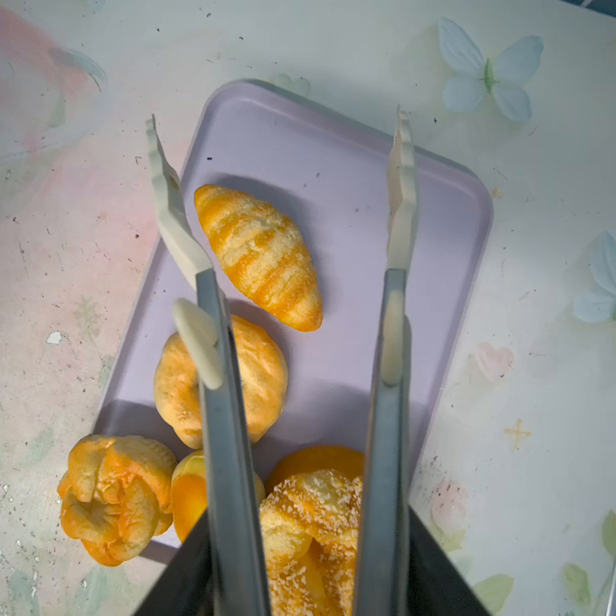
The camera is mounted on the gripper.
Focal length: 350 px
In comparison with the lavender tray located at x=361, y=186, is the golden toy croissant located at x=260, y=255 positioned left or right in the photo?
left
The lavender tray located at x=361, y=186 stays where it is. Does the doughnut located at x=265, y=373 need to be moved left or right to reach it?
right
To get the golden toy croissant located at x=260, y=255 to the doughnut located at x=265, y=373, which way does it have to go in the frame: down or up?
down
